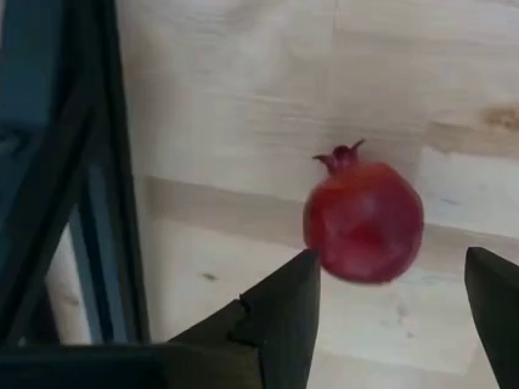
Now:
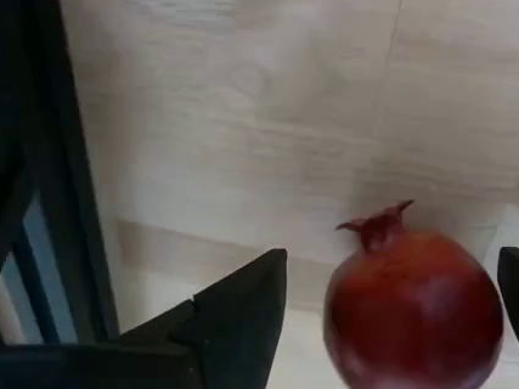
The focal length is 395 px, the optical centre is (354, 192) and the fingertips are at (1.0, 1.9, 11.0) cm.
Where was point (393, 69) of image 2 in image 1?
[336, 53]
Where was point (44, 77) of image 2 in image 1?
[109, 67]
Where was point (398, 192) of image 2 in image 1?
[347, 139]
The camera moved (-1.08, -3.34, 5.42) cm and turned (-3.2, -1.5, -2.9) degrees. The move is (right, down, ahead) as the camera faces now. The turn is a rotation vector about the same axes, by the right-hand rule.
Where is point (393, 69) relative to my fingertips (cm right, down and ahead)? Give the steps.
Match in image 1: (336, 53)
Lens distortion: small
Without the rotation = (336, 53) rotated by (3.2, 1.5, 2.9) degrees = (354, 27)
Parallax in y = 27 - 69 = -42 px
Pixels from centre = 27 - 192 = -165 px
Depth = (focal length × move down - pixels from centre × move ahead) / parallax = (395 × (-3.34) - (-165) × 5.42) / (-42) = (-1319.3 - (-894.3)) / (-42) = -425 / (-42) = 10.1 cm
Right of the camera = (x - centre x) × depth / focal length = (393 - 354) × 10.1 / 395 = 1.0 cm
Down from the camera = (y - centre y) × depth / focal length = (69 - 192) × 10.1 / 395 = -3.1 cm
Offset = (right, down, depth) - fingertips = (1.0, -3.1, 10.1) - (1.0, 1.9, 11.0) = (0.0, -5.0, -0.9) cm
Between the fingers? no
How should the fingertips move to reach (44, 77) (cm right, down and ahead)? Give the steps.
Match in image 1: (109, 67)
Lens distortion: small
Without the rotation = (109, 67) rotated by (3.2, 1.5, 2.9) degrees = (126, 32)
Parallax in x = 126 - 44 = 82 px
Pixels from centre = 126 - 354 = -228 px
Depth = (focal length × move right - pixels from centre × move ahead) / parallax = (395 × (-1.08) - (-228) × 5.42) / 82 = (-426.6 - (-1235.76)) / 82 = 809.16 / 82 = 9.9 cm
Right of the camera = (x - centre x) × depth / focal length = (44 - 354) × 9.9 / 395 = -7.8 cm
Down from the camera = (y - centre y) × depth / focal length = (77 - 192) × 9.9 / 395 = -2.9 cm
Offset = (right, down, depth) - fingertips = (-7.8, -2.9, 9.9) - (1.0, 1.9, 11.0) = (-8.8, -4.8, -1.1) cm
Between the fingers? no
